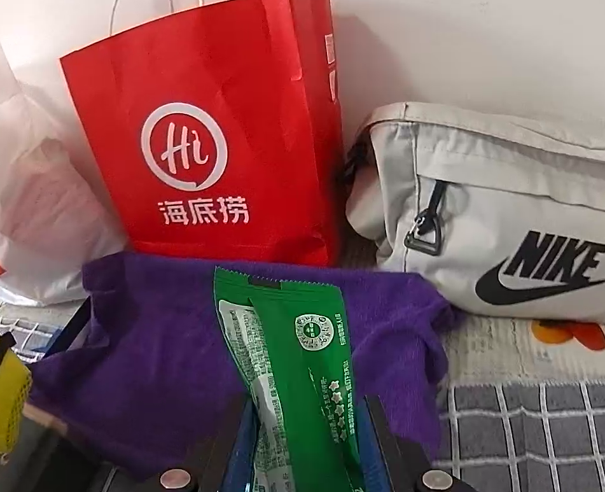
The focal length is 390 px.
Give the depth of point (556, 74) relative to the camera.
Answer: Roughly 324 mm.
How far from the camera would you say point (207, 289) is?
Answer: 381 mm from the camera.
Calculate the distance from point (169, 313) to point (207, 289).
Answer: Around 46 mm.
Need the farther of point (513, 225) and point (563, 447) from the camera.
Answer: Farther: point (513, 225)
